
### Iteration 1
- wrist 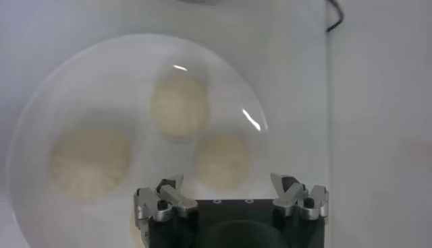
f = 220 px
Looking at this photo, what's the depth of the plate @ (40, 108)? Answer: 227 mm
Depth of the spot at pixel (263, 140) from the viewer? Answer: 364 mm

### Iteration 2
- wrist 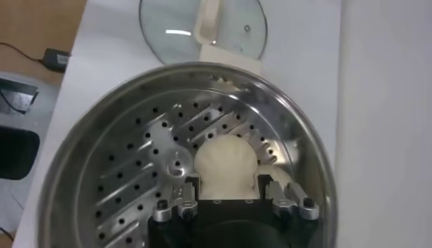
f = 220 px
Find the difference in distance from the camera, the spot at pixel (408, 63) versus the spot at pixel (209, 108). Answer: 88 mm
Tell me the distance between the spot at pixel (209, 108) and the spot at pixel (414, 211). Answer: 359 mm
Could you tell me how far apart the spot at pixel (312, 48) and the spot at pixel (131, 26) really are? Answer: 396 mm

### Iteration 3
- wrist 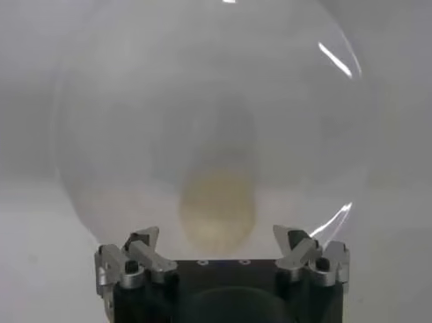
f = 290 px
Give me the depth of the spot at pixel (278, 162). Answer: 313 mm

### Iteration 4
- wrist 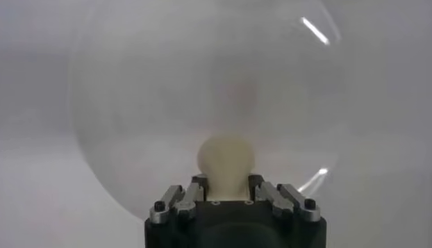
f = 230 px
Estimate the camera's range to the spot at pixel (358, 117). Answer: 316 mm

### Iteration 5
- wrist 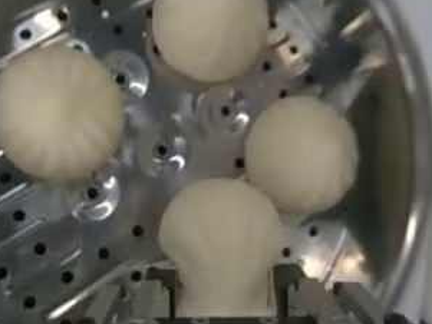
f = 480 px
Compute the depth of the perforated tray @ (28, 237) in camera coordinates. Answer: 270 mm
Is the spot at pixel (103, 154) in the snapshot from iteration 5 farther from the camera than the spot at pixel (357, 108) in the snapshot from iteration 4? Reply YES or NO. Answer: NO
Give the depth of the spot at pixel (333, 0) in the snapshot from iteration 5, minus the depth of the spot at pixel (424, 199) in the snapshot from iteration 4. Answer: -51 mm
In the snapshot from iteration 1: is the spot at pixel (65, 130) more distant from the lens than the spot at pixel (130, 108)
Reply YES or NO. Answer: NO
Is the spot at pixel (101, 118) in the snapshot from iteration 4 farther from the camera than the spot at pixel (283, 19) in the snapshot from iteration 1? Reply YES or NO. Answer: NO
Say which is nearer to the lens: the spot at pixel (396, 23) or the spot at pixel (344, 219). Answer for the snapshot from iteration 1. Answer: the spot at pixel (396, 23)
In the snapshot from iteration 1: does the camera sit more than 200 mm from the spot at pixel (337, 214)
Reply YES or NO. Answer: YES
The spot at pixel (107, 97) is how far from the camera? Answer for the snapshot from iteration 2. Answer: 205 mm
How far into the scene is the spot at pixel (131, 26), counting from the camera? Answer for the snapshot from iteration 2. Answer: 460 mm
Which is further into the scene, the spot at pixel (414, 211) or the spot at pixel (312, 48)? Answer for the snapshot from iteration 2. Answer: the spot at pixel (312, 48)
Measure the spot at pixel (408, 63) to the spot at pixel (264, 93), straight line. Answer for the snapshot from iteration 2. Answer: 323 mm
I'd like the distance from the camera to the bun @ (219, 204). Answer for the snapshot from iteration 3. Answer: 302 mm
